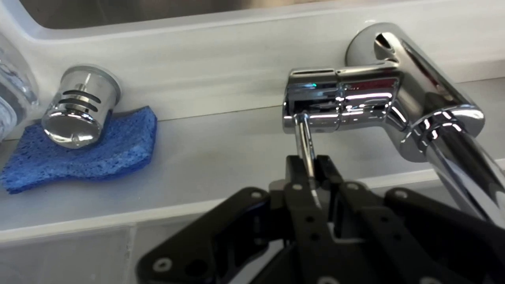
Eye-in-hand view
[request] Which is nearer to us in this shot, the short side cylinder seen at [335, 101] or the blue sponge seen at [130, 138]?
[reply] Going with the short side cylinder.
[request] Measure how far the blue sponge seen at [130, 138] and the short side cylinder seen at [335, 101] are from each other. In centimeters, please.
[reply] Just about 16.4 centimeters.
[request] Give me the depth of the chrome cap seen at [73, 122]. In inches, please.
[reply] 8.2 inches from the camera.
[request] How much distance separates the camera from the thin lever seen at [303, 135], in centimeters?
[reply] Close to 18.9 centimeters.
